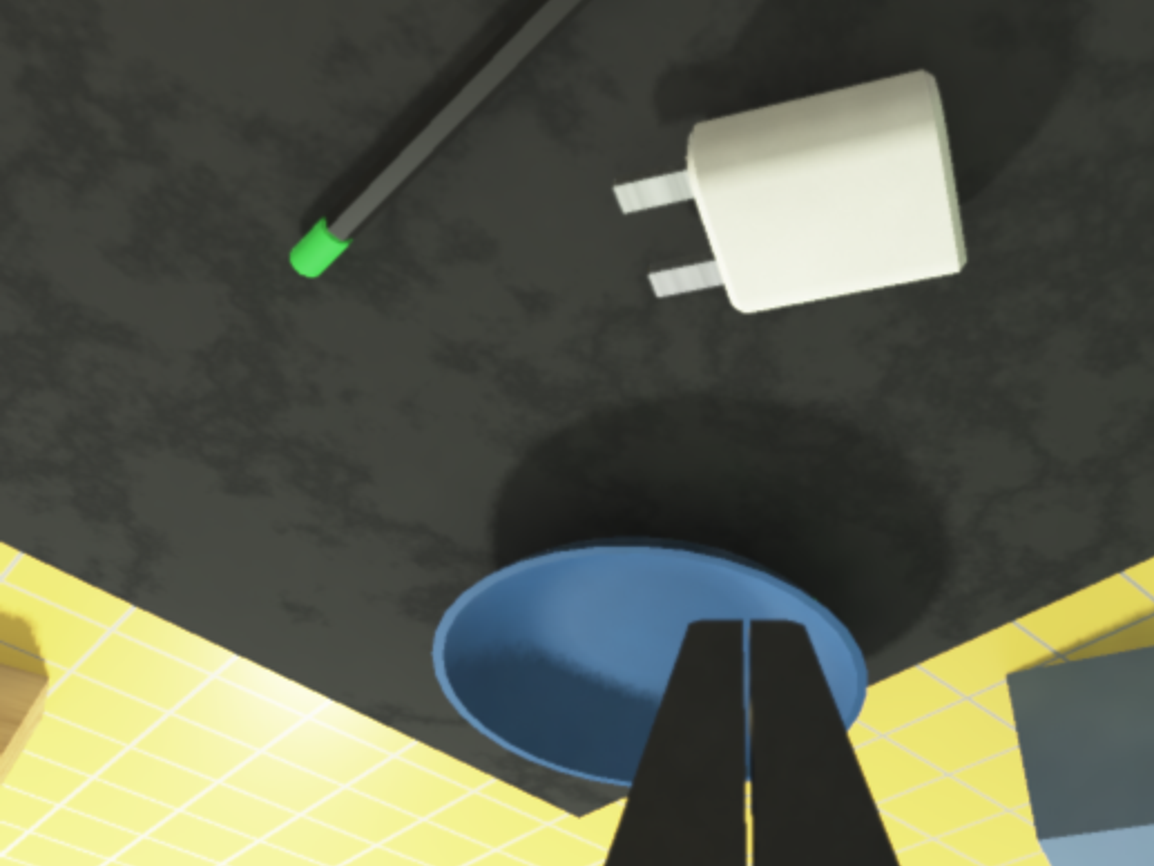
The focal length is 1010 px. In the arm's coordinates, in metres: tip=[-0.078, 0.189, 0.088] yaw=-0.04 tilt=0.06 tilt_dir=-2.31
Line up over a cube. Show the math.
Cube: pixel (1123, 768)
Where the gripper would land: (756, 282)
Offset right in the picture ≈ 0.110 m
Offset up in the picture ≈ -0.160 m
Picture right, in the arm's axes = (cos(yaw), sin(yaw)) = (cos(-0.04), sin(-0.04)) = (0.999, -0.040)
Picture up, in the arm's axes = (-sin(yaw), cos(yaw)) = (0.040, 0.999)
Move = offset right · picture right + offset up · picture up = 0.110 · (0.999, -0.040) + (-0.160) · (0.040, 0.999) = (0.103, -0.164) m
New position = tip + move = (-0.078, 0.189) + (0.103, -0.164) = (0.025, 0.025) m
Length of the move = √(0.103² + (-0.164)²) = 0.194 m
Lined up before the move (within 0.02 m)? 0.194 ≥ 0.02, so no
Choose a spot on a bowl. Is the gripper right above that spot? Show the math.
Bowl: pixel (612, 646)
Where the gripper would land: (756, 282)
Offset right in the picture ≈ -0.041 m
Offset up in the picture ≈ -0.157 m
Picture right, in the arm's axes = (cos(yaw), sin(yaw)) = (cos(-0.04), sin(-0.04)) = (0.999, -0.040)
Picture up, in the arm's axes = (-sin(yaw), cos(yaw)) = (0.040, 0.999)
Move = offset right · picture right + offset up · picture up = -0.041 · (0.999, -0.040) + (-0.157) · (0.040, 0.999) = (-0.047, -0.155) m
New position = tip + move = (-0.078, 0.189) + (-0.047, -0.155) = (-0.125, 0.034) m
Length of the move = √((-0.047)² + (-0.155)²) = 0.162 m
Lined up (within 0.02 m)? 0.162 ≥ 0.02, so no
